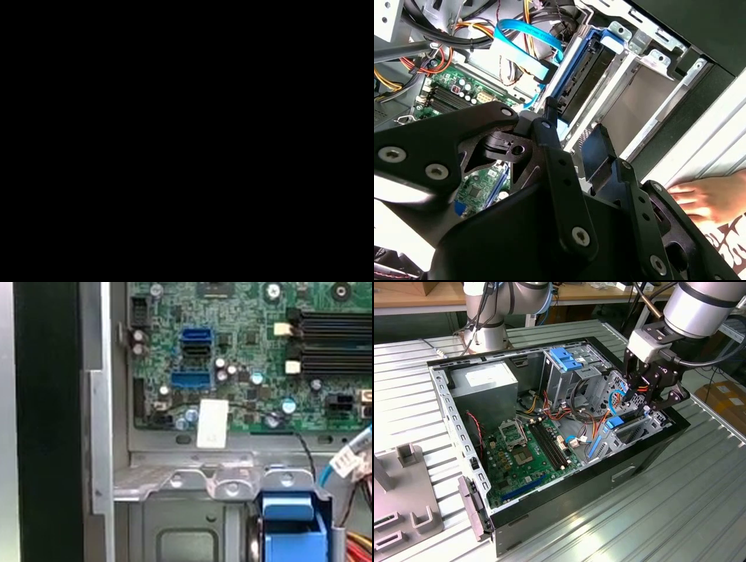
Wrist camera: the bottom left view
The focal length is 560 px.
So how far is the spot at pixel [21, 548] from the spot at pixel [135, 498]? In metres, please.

Roughly 0.037 m

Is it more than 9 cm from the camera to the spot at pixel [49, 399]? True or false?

True

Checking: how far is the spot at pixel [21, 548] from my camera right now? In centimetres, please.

Roughly 17.4 cm

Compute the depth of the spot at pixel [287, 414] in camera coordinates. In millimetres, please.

Roughly 319 mm

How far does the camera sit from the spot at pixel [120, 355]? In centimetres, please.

Roughly 31.6 cm

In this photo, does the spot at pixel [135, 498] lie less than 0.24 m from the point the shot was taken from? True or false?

True

